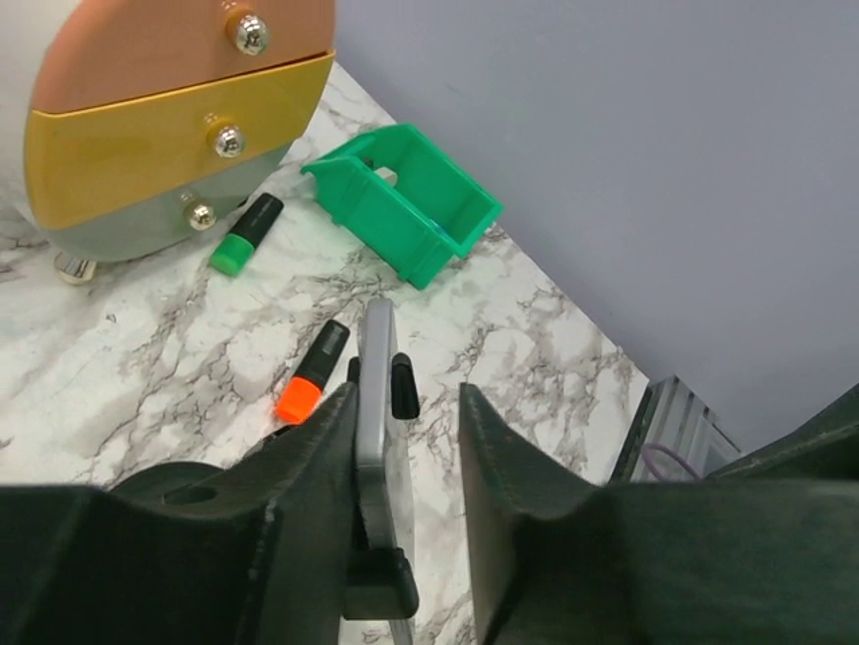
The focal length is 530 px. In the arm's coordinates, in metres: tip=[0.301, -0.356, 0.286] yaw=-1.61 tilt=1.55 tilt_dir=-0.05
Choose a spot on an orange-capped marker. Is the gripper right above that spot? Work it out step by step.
Orange-capped marker: at (302, 393)
Going straight down, the gripper lands at: (396, 408)
Offset right in the image ≈ 0.029 m, after correcting for the viewing angle (in raw pixels, the point is left of the landing spot)
Offset up in the image ≈ 0.141 m
Image right, in the arm's axes = (cos(yaw), sin(yaw)) = (cos(-1.61), sin(-1.61)) = (-0.039, -0.999)
Image up, in the arm's axes = (-sin(yaw), cos(yaw)) = (0.999, -0.039)
Move = offset right · image right + offset up · image up = 0.029 · (-0.039, -0.999) + 0.141 · (0.999, -0.039) = (0.140, -0.034) m
Goal = tip + move = (0.301, -0.356) + (0.140, -0.034) = (0.441, -0.390) m
Length of the move = √(0.140² + (-0.034)²) = 0.144 m
Lined up (within 0.02 m)? 0.144 ≥ 0.02, so no
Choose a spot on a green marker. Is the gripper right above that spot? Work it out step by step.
Green marker: at (246, 235)
Going straight down, the gripper lands at: (396, 408)
Offset right in the image ≈ -0.047 m
Offset up in the image ≈ 0.274 m
Image right, in the arm's axes = (cos(yaw), sin(yaw)) = (cos(-1.61), sin(-1.61)) = (-0.039, -0.999)
Image up, in the arm's axes = (-sin(yaw), cos(yaw)) = (0.999, -0.039)
Move = offset right · image right + offset up · image up = -0.047 · (-0.039, -0.999) + 0.274 · (0.999, -0.039) = (0.276, 0.036) m
Goal = tip + move = (0.301, -0.356) + (0.276, 0.036) = (0.577, -0.320) m
Length of the move = √(0.276² + 0.036²) = 0.278 m
Lined up (within 0.02 m)? 0.278 ≥ 0.02, so no
